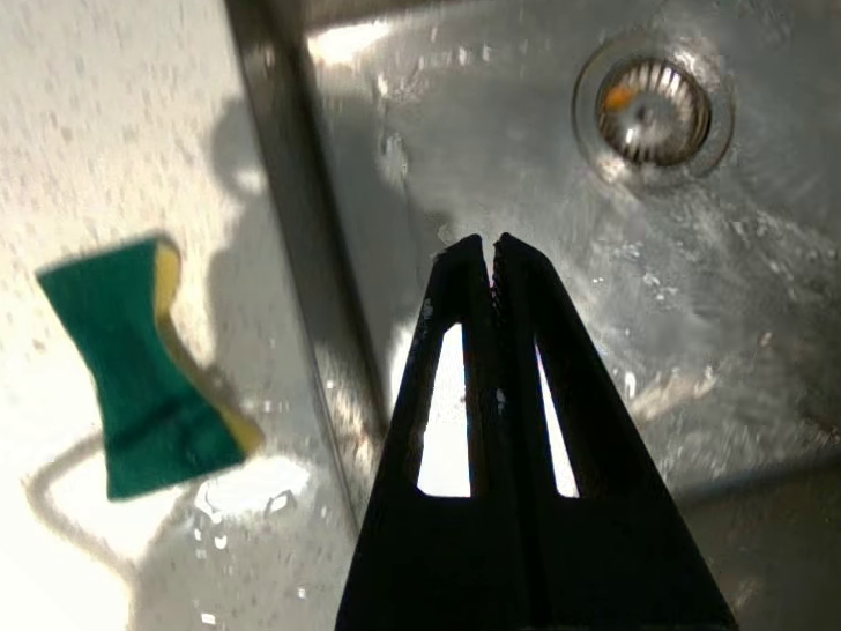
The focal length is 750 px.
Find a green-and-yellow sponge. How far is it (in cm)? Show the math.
Location: (146, 378)
Edges: (113, 246), (190, 481)
Apparent span = sqrt((190 - 113)^2 + (481 - 246)^2) = 247 px
True span: about 9.5 cm
Depth = focal length * true span / apparent span = 750 * 9.5 / 247 = 28.8 cm
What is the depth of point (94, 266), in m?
0.29
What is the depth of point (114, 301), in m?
0.28
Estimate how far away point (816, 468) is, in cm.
51.0
